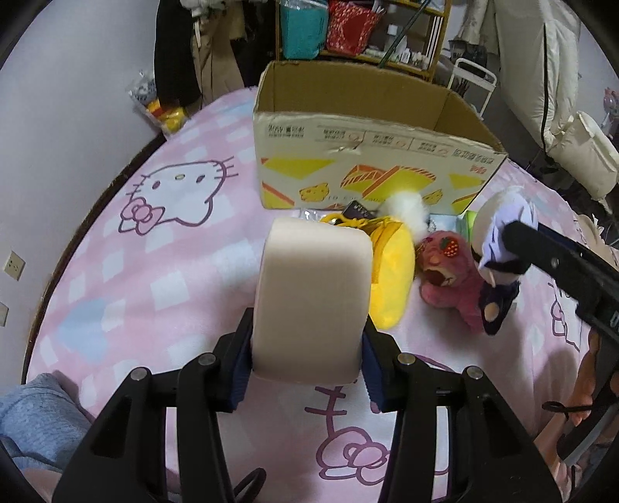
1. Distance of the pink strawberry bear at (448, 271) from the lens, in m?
0.178 m
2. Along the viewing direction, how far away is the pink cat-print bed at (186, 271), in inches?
7.9 in
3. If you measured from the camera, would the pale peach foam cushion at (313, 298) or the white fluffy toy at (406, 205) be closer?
the pale peach foam cushion
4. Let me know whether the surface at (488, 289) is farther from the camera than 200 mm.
no
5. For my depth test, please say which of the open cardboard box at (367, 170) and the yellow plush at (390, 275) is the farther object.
the open cardboard box
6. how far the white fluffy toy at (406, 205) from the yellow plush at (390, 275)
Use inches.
3.1 in
